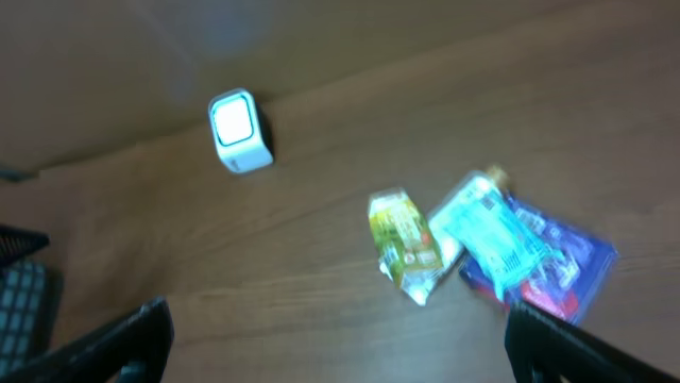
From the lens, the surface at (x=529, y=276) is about 37.5 cm away.
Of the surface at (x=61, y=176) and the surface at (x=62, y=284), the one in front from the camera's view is the surface at (x=62, y=284).
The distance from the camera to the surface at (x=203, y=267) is 60.8 cm.
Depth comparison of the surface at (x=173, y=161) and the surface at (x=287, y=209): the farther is the surface at (x=173, y=161).
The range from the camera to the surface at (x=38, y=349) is 62.4 cm.
